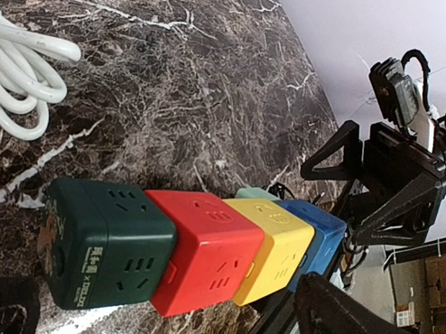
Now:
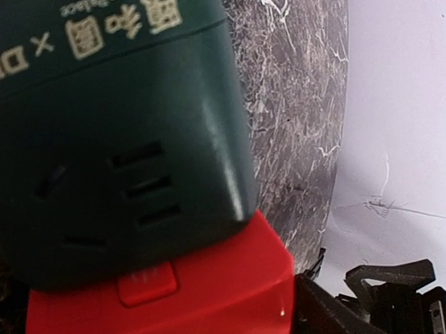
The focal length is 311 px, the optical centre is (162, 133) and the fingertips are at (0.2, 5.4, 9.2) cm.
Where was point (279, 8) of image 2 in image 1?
[184, 21]
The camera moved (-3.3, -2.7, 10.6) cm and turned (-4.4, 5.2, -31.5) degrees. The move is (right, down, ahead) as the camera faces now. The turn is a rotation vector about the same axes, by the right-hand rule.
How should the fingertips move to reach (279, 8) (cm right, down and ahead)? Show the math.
Match in image 1: (184, 21)
Lens distortion: too large to triangulate
Depth ≈ 24.2 cm
Right of the camera ≈ 10.1 cm
Down from the camera ≈ -10.8 cm
Offset = (right, down, depth) - fingertips = (10.1, -10.8, 24.2) - (0.2, 5.4, 9.2) = (9.9, -16.2, 15.0) cm
Would closing now pinch that exact spot? no
